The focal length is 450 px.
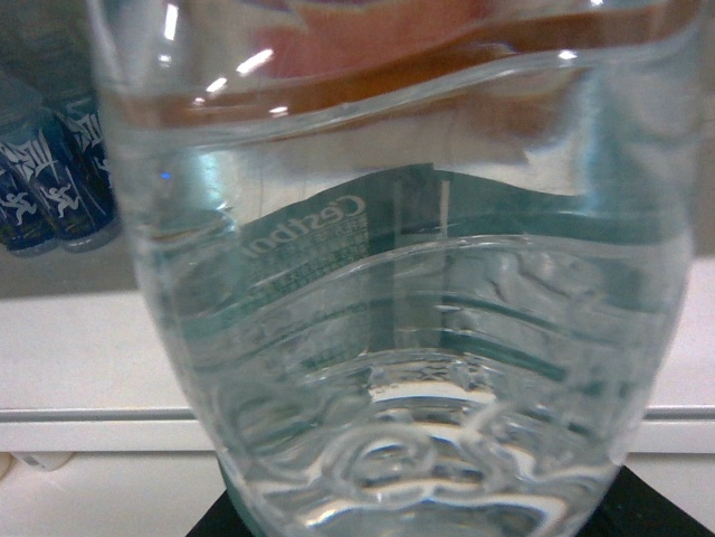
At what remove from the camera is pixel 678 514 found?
6.4cm

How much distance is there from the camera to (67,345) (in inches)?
15.11

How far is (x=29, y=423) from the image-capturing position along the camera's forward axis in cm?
33.1

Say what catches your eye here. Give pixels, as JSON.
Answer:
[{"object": "green label", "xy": [391, 314]}]

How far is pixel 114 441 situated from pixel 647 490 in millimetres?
358

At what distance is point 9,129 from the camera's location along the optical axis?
15.85 inches

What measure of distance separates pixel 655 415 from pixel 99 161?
0.548 metres

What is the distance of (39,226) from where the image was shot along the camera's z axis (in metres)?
0.485

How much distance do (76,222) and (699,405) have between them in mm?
558

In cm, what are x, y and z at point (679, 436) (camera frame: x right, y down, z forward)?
(18.5, 9.3, 25.9)

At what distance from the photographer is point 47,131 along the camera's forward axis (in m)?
0.425

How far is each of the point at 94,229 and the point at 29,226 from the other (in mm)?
70

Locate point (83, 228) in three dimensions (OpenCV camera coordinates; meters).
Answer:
(-0.301, -0.052, 0.472)

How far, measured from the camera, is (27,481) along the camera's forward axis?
62.3cm

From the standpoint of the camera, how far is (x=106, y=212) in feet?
1.617
